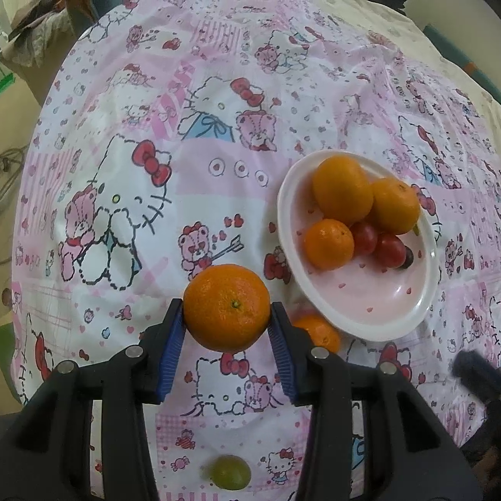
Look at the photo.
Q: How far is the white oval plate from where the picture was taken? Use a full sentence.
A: The picture puts the white oval plate at a depth of 6.8 inches.
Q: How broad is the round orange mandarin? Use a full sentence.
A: The real-world width of the round orange mandarin is close to 1.6 inches.
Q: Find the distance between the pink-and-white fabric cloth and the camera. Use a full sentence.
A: The picture puts the pink-and-white fabric cloth at a depth of 6.9 inches.
